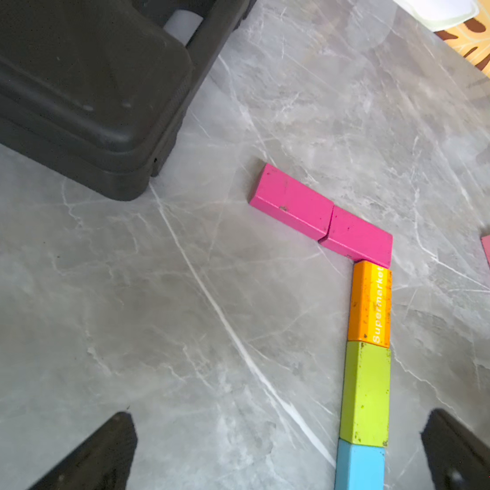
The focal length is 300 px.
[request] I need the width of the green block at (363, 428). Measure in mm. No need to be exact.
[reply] 33
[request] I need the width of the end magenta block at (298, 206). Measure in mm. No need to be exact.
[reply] 32
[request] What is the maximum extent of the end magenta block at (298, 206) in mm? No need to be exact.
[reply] 59
